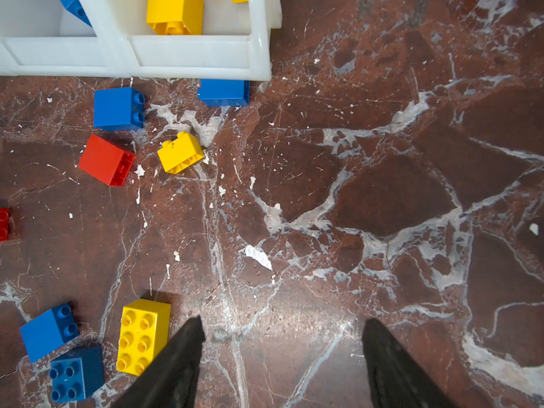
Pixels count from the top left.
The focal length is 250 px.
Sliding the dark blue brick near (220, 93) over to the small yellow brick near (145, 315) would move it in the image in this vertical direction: down.
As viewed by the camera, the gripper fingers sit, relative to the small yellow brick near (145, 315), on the right.
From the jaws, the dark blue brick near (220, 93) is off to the left as seen in the photo.
